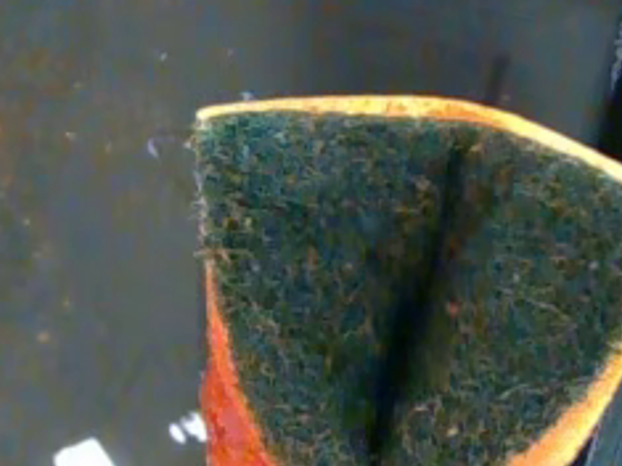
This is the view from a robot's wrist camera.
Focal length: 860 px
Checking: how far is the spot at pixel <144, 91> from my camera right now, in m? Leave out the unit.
0.206
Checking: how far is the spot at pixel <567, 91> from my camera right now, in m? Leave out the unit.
0.206
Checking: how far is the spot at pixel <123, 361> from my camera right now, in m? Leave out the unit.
0.213
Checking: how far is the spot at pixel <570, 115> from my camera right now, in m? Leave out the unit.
0.206
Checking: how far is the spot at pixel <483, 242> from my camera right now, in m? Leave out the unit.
0.088
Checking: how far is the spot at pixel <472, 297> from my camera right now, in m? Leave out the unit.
0.086
